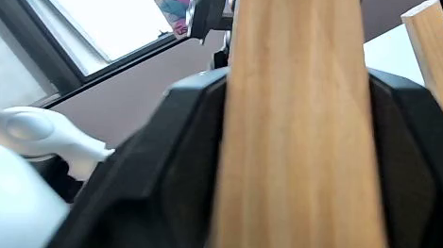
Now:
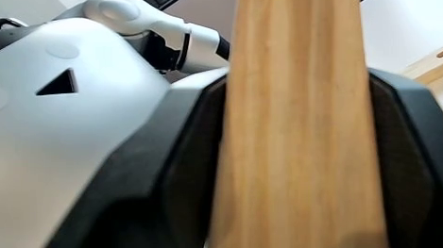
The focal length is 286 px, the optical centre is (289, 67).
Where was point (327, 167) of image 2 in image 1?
moved
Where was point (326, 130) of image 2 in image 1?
moved
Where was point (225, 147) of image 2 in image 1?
on the gripper
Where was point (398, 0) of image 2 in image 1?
hidden
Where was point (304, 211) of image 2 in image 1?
moved
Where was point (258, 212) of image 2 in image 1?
moved
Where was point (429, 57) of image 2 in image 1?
hidden
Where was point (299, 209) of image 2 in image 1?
moved
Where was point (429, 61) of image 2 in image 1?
hidden
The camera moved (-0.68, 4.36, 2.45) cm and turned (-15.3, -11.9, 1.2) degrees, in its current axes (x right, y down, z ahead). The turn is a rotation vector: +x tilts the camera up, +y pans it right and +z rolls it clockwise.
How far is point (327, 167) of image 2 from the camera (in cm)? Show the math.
In image 1: it moved, so can't triangulate
Depth ≈ 7.2 cm
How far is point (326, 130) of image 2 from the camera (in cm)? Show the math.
In image 1: it moved, so can't triangulate
Depth ≈ 7.5 cm
